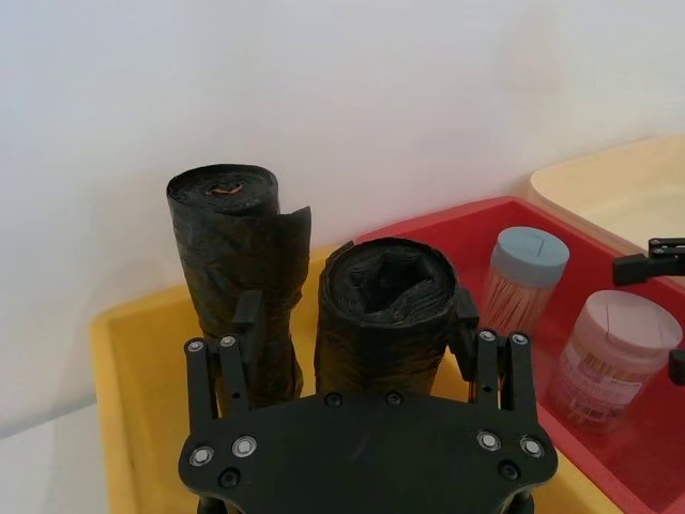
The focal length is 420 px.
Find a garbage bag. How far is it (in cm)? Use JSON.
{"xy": [239, 246], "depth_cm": 17.5}
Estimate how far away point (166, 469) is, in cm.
23.3
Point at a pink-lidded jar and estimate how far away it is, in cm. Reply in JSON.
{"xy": [624, 336], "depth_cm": 23.4}
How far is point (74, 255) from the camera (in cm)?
23.4
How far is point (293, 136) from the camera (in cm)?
26.6
